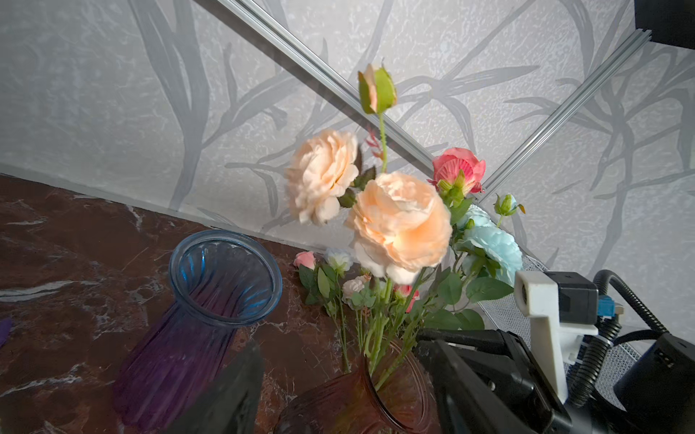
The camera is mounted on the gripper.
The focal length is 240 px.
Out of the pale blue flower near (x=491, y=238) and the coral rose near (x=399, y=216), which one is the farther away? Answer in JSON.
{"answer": "pale blue flower"}
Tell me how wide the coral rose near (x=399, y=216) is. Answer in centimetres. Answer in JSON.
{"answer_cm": 6.8}
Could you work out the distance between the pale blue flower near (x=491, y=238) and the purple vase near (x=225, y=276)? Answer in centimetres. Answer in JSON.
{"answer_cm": 30.7}
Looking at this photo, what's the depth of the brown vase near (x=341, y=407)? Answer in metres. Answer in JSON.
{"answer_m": 0.282}
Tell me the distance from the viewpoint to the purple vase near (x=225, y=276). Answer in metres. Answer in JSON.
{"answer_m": 0.265}
